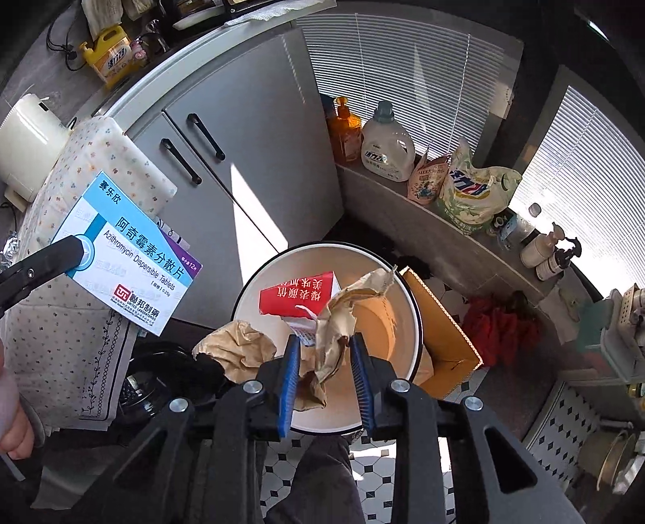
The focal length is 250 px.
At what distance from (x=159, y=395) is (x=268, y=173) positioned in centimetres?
75.9

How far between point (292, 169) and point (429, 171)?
14.13 inches

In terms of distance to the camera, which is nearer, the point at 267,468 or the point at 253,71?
the point at 253,71

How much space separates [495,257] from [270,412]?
28.60 inches

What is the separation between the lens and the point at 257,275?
12.96 inches

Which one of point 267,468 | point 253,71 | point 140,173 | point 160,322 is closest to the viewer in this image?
point 160,322

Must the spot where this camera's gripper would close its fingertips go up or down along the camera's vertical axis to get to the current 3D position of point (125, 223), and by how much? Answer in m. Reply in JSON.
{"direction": "up", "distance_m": 0.070}

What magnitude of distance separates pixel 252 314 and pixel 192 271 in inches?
7.24

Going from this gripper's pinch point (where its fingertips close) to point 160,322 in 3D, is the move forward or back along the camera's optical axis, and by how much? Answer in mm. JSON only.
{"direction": "forward", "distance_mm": 20}

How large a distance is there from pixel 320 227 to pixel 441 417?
89.5 cm

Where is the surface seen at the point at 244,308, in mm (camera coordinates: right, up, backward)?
(-106, -43, -327)

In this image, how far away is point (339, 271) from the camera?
1.217 ft

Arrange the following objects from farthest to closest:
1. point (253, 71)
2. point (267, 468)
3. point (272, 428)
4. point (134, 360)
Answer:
point (267, 468), point (134, 360), point (253, 71), point (272, 428)

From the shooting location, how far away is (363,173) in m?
0.73

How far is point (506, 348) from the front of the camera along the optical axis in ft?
2.14

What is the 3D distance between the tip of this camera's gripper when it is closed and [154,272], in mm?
121

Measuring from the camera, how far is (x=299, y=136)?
0.54 m

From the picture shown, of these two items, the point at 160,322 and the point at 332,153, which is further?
the point at 332,153

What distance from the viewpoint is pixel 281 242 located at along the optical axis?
30.71 inches

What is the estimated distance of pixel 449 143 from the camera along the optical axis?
0.53 m

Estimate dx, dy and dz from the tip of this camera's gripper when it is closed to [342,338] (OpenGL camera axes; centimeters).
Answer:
(0.8, 0.9, 2.2)

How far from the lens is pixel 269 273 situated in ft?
1.10

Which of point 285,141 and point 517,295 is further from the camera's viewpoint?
point 517,295

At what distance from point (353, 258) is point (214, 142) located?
32.0 centimetres

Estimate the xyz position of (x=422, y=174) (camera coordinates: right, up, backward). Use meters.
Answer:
(0.261, 0.265, -0.571)

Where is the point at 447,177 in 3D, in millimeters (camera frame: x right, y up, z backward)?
(326, 257, -548)

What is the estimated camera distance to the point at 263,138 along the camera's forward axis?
46.7 centimetres
